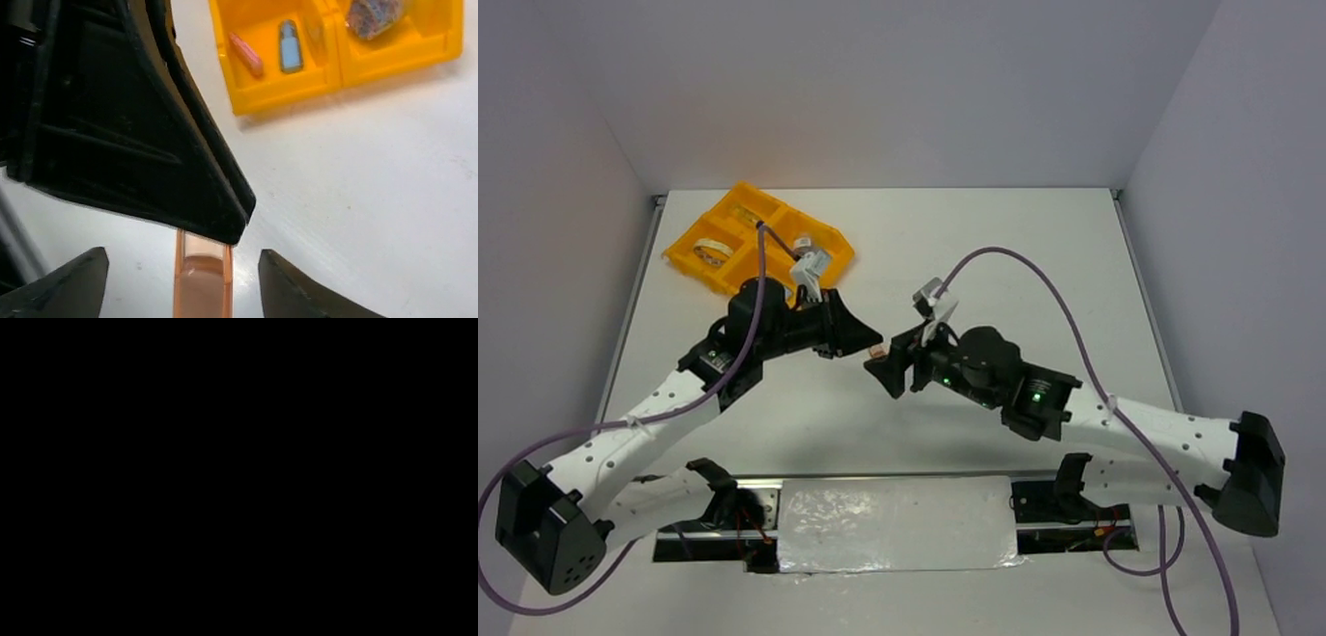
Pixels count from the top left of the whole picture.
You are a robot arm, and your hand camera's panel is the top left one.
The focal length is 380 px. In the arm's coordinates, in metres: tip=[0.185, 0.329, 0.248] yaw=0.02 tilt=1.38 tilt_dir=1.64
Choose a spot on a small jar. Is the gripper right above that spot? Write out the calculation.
Small jar: pixel (376, 4)
Going straight down, the gripper lands at: (187, 264)
Gap right in the image ≈ 0.162 m
Gap up in the image ≈ 0.343 m
Image right, in the arm's axes = (cos(yaw), sin(yaw)) = (cos(0.02), sin(0.02)) = (1.000, 0.020)
Image up, in the arm's axes = (-sin(yaw), cos(yaw)) = (-0.020, 1.000)
Move = gap right × image right + gap up × image up = 0.162 × (1.000, 0.020) + 0.343 × (-0.020, 1.000) = (0.155, 0.346) m
Goal = tip + move = (0.185, 0.329) + (0.155, 0.346) = (0.340, 0.675) m
Distance to move = √(0.155² + 0.346²) = 0.379 m
Lined up (within 0.02 m)? 0.379 ≥ 0.02, so no
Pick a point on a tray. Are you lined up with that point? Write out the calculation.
Tray: pixel (380, 72)
Going straight down, the gripper lands at: (187, 264)
Gap right in the image ≈ 0.151 m
Gap up in the image ≈ 0.265 m
Image right, in the arm's axes = (cos(yaw), sin(yaw)) = (cos(0.02), sin(0.02)) = (1.000, 0.020)
Image up, in the arm's axes = (-sin(yaw), cos(yaw)) = (-0.020, 1.000)
Move = gap right × image right + gap up × image up = 0.151 × (1.000, 0.020) + 0.265 × (-0.020, 1.000) = (0.146, 0.268) m
Goal = tip + move = (0.185, 0.329) + (0.146, 0.268) = (0.331, 0.597) m
Distance to move = √(0.146² + 0.268²) = 0.305 m
Lined up (within 0.02 m)? 0.305 ≥ 0.02, so no
